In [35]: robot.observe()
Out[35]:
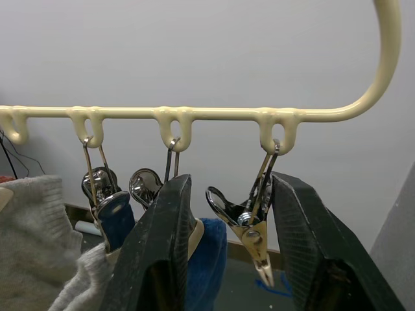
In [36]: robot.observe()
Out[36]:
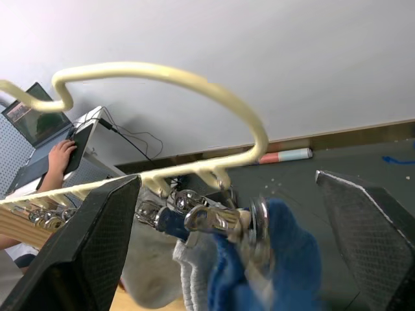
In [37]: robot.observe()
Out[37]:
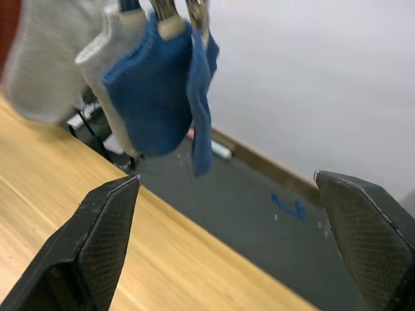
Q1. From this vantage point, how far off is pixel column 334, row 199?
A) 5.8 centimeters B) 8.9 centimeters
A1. B)

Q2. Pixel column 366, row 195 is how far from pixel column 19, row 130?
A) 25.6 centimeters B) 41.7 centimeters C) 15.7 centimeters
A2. B)

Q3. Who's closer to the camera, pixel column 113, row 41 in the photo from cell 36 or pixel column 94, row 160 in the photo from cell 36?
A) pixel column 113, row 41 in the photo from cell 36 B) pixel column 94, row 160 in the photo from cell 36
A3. A)

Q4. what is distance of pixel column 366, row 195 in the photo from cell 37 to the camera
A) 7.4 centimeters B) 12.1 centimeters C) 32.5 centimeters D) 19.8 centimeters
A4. A)

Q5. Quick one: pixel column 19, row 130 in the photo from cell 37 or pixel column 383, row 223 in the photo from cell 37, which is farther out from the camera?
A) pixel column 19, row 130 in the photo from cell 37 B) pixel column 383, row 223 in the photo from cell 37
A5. A)

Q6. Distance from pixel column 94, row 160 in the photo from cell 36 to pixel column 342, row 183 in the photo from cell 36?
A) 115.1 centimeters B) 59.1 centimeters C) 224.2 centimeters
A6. A)

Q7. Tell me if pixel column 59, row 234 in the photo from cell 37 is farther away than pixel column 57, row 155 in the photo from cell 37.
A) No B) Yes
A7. A)

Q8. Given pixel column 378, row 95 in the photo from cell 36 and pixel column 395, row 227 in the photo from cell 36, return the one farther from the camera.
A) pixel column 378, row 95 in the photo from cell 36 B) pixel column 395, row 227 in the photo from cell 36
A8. A)

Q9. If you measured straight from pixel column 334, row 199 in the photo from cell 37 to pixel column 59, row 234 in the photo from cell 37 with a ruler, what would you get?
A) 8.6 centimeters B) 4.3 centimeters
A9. A)

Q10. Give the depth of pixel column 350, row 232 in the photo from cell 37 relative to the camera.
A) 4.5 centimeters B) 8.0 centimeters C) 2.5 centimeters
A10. B)

